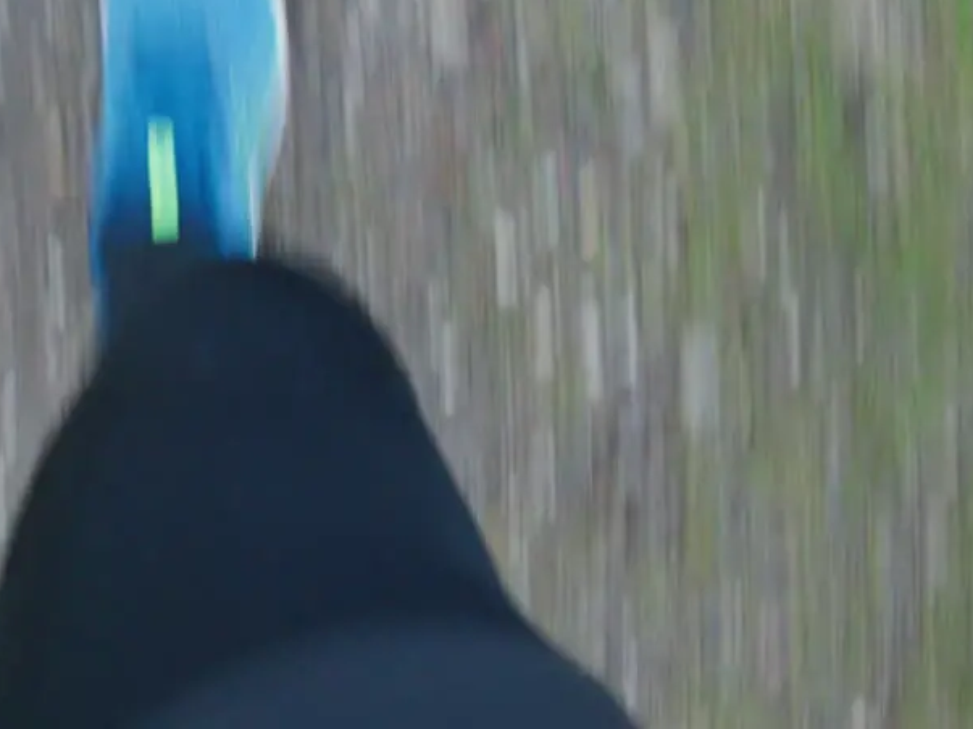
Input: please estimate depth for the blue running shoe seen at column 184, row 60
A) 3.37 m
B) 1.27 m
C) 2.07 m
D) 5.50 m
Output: B
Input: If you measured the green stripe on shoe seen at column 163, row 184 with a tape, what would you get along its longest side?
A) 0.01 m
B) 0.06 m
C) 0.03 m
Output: B
